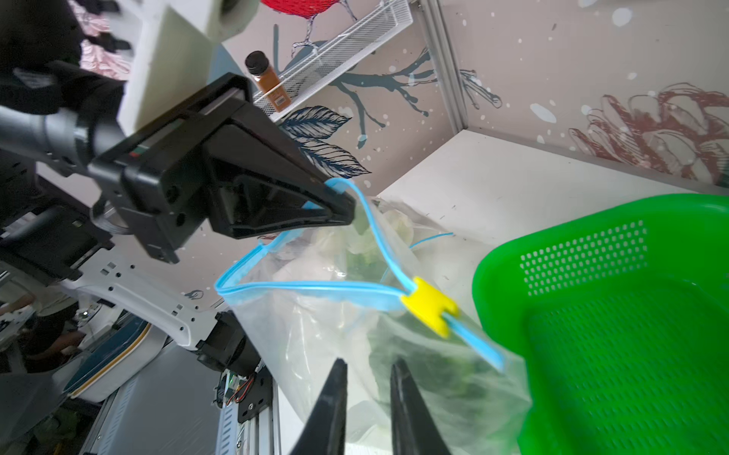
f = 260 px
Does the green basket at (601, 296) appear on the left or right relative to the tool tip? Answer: right
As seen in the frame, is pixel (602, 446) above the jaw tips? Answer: no
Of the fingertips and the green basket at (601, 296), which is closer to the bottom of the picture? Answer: the fingertips
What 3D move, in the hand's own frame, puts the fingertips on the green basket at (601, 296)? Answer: 30.1 cm right, 13.6 cm down, 19.6 cm forward
